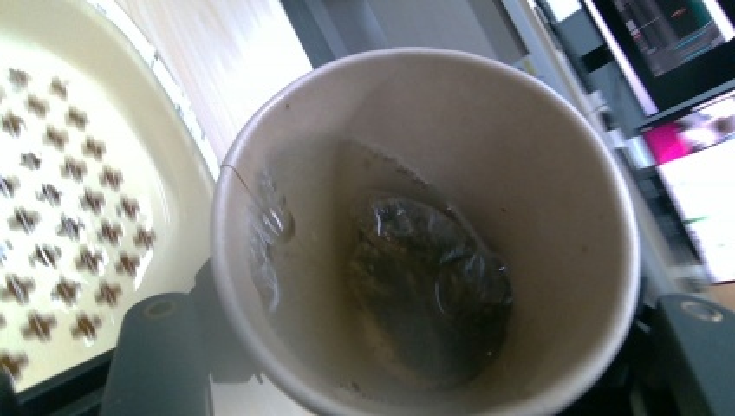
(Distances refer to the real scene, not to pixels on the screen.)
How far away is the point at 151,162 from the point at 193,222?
3.0 centimetres

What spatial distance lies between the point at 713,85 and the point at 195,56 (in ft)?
4.399

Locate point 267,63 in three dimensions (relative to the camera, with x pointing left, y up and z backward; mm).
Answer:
(98, 143, -373)

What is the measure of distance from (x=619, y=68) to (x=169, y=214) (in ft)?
4.612

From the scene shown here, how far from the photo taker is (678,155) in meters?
1.153

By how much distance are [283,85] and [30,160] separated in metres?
0.277

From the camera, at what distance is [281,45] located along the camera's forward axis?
0.399 meters

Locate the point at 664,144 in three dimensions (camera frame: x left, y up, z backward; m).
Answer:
(-0.930, 0.196, -1.167)

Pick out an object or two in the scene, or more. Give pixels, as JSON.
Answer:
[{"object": "wet teabag", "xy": [423, 281]}, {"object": "paper cup", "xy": [423, 234]}]

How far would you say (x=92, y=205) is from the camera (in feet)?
0.427

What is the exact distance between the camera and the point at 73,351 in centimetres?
11.4

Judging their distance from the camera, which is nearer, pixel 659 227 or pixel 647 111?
pixel 647 111

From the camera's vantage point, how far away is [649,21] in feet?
3.573

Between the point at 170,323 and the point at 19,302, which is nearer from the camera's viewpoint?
the point at 170,323

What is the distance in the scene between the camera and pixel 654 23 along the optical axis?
1.083 meters

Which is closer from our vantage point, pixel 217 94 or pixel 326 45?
pixel 217 94

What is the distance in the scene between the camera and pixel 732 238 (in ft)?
3.846

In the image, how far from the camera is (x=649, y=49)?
1.105 meters
